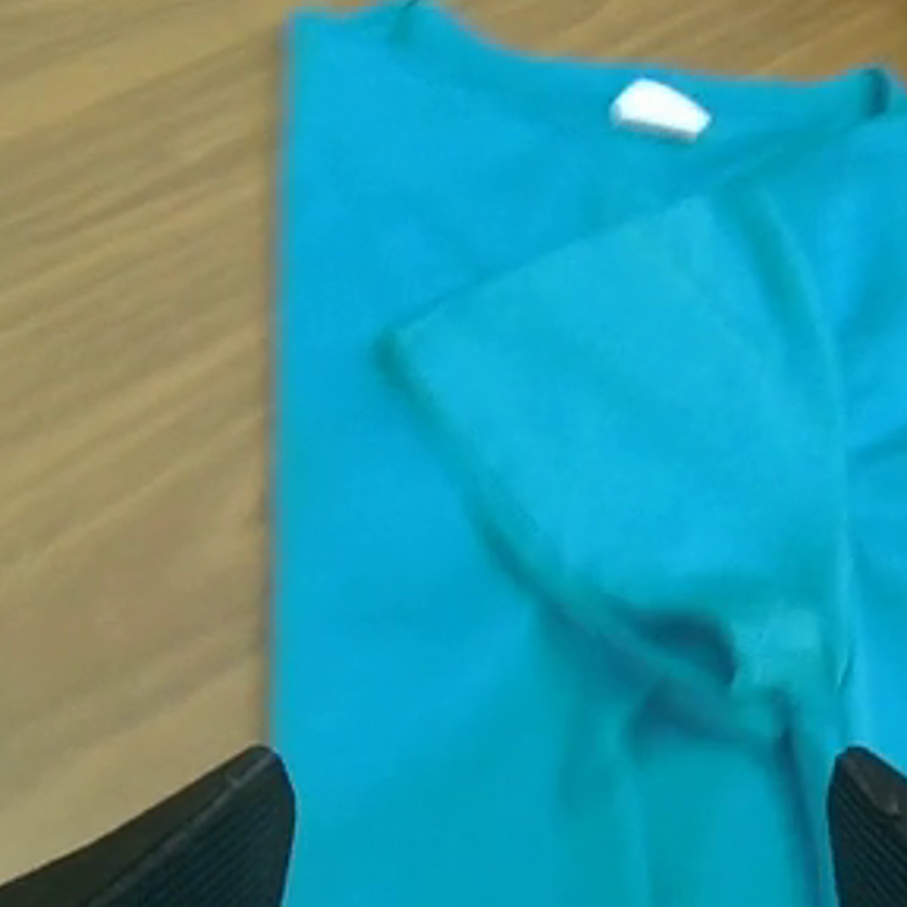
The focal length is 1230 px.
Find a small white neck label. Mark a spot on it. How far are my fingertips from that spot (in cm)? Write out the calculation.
Where the fingertips would meet: pixel (551, 779), depth ≈ 14.9 cm
Small white neck label: pixel (654, 108), depth ≈ 38.5 cm
Ahead = object depth − fingertip depth = 38.5 − 14.9 = 23.6 cm
Right of the fingertips ≈ 2.2 cm
Down from the fingertips ≈ -18.1 cm
Distance = √(ahead² + right² + down²) = √(23.6² + 2.2² + (-18.1)²) = 29.8 cm
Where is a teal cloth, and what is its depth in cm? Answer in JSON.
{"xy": [663, 481], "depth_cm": 35.5}
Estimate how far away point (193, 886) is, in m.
0.11
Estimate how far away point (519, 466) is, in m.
0.34
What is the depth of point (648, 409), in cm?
35.8
